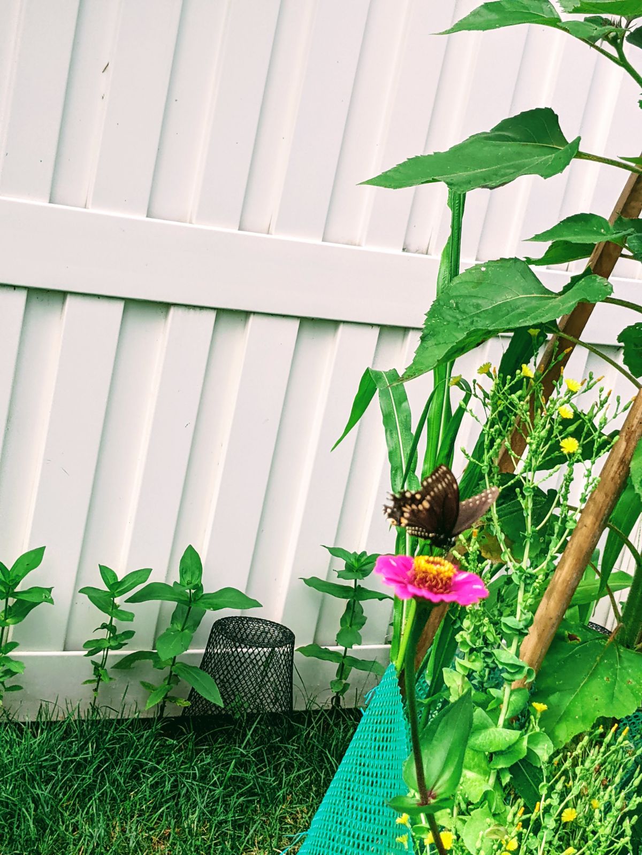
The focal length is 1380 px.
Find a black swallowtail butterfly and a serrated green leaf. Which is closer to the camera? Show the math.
Black swallowtail butterfly: at (438, 508), depth ≈ 98.7 cm
Serrated green leaf: at (490, 156), depth ≈ 114.7 cm
Compare the depths: 98.7 < 114.7
Closer to the camera: black swallowtail butterfly
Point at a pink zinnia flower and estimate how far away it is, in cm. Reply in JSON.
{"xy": [430, 579], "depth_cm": 96.7}
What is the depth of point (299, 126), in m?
1.61
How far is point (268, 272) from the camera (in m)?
1.62
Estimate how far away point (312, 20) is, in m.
1.59
